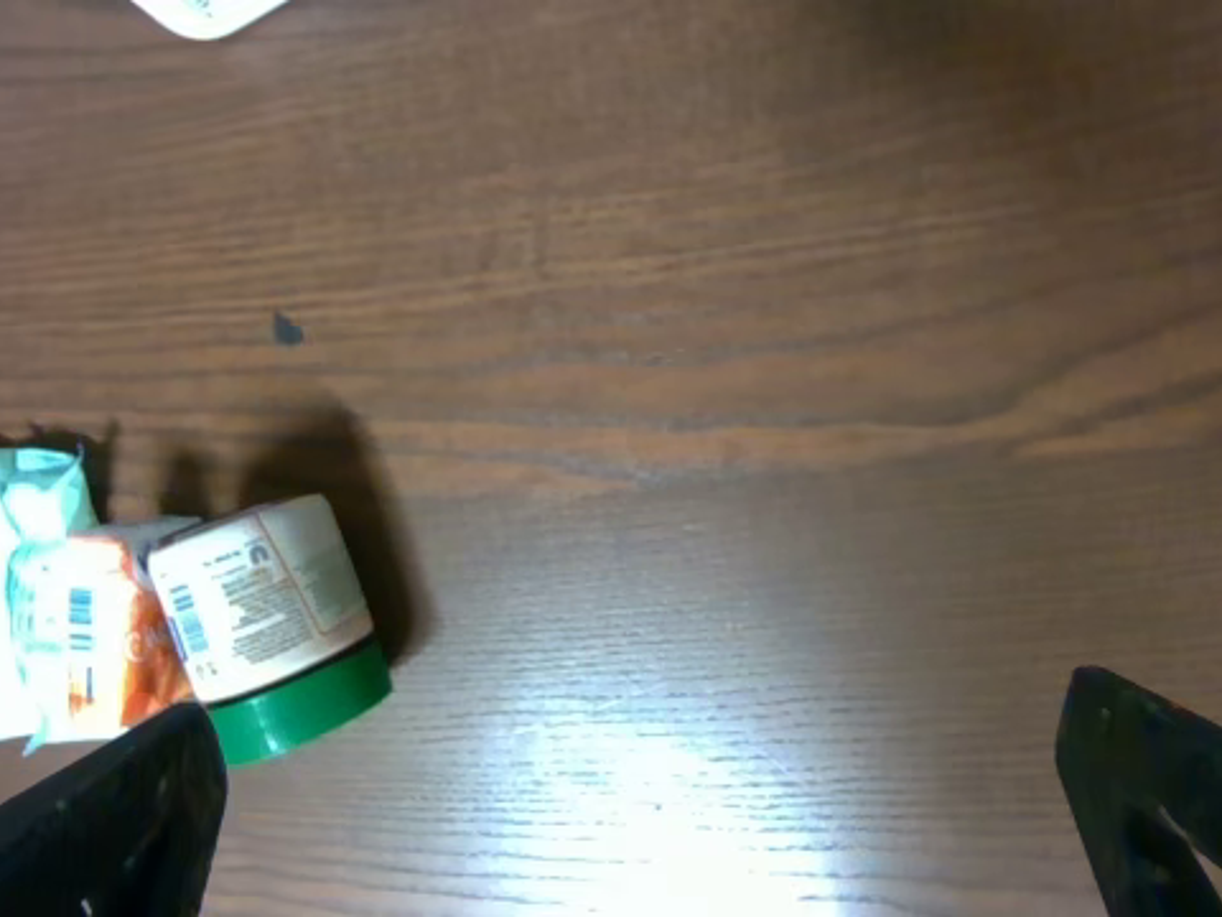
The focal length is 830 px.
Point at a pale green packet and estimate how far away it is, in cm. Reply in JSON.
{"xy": [11, 492], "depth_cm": 34.1}
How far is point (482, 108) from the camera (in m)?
0.323
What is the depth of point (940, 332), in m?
0.301
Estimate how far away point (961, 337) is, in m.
0.300
